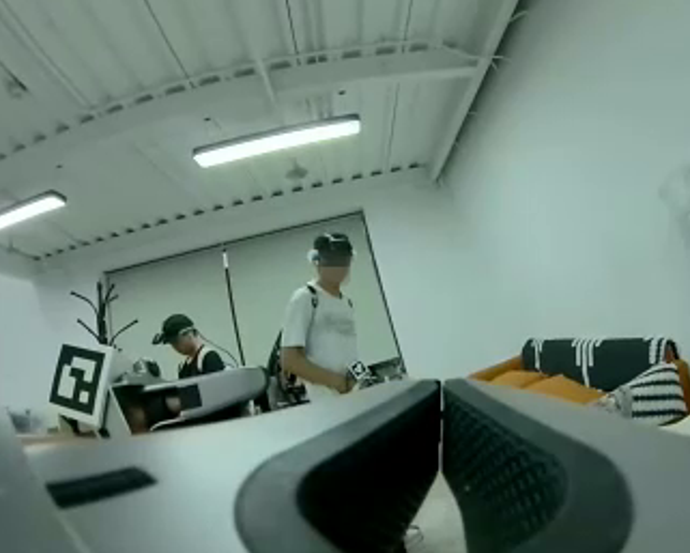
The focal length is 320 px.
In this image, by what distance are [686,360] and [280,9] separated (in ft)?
9.393

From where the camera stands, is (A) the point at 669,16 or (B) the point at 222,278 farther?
(B) the point at 222,278

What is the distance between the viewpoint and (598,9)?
867 millimetres

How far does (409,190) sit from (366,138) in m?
1.074

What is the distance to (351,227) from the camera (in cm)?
402.5

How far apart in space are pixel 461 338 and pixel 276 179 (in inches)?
106.50

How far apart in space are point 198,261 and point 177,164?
1491mm

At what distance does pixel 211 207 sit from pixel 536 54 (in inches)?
147.73

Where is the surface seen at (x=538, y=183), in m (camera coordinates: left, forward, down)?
(-1.320, 1.882, -0.623)

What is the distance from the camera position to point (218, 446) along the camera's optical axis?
0.075 meters

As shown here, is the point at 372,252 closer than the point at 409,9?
No

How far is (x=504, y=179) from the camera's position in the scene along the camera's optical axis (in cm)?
234.4

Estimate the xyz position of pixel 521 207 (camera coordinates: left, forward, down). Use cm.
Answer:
(-135.1, 219.3, -51.4)

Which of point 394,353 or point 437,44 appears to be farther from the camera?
point 394,353

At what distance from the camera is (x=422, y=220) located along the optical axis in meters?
3.773

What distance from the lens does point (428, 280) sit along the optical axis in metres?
3.613

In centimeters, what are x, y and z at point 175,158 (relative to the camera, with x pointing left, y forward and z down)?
(157.7, 278.9, -99.0)

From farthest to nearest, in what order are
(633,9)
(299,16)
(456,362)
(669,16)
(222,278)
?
(222,278) → (456,362) → (299,16) → (633,9) → (669,16)

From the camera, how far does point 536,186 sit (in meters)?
1.907

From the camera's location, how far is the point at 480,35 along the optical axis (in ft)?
5.538

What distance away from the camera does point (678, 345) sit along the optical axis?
40.12 inches

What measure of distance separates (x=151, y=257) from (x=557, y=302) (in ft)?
14.532

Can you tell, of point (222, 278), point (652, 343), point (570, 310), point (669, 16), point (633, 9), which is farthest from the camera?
point (222, 278)
